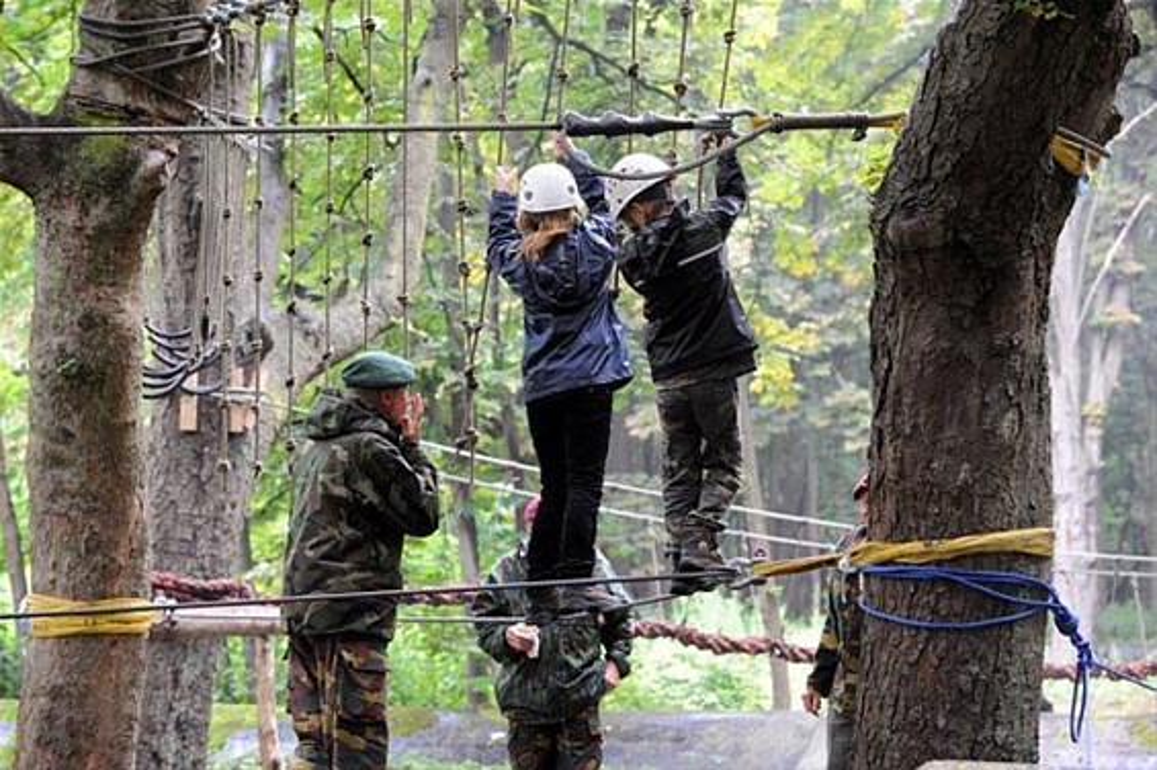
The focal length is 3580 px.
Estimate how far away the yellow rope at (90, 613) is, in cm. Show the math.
Endpoints: (21, 612), (158, 612)
Physical size ≈ 37.4 cm
Apparent size = 158 - 21 = 137 px
Depth = focal length × physical size / apparent size = 3580 × 37.4 / 137 = 977.3 cm
